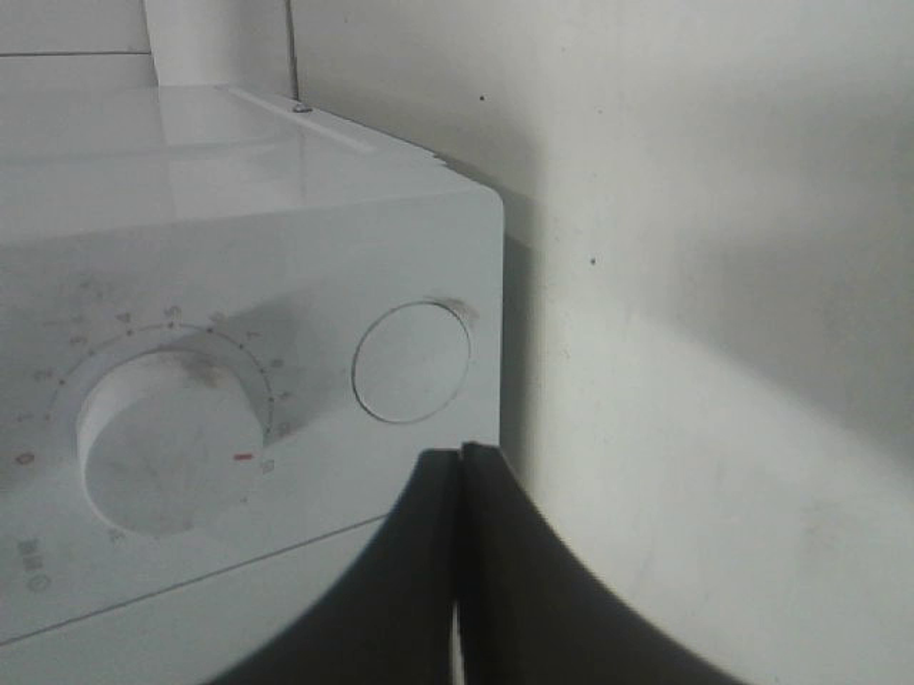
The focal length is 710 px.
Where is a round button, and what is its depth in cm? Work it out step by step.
Location: (410, 364)
Endpoints: (365, 408), (456, 317)
Size in the image = √((456 − 365)² + (408 − 317)²) = 129 px
True size ≈ 3.4 cm
Distance from the camera = focal length × true size / size in the image = 710 × 3.4 / 129 = 18.7 cm
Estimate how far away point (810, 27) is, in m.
0.123
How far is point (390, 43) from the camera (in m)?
0.280
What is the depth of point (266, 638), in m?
0.202
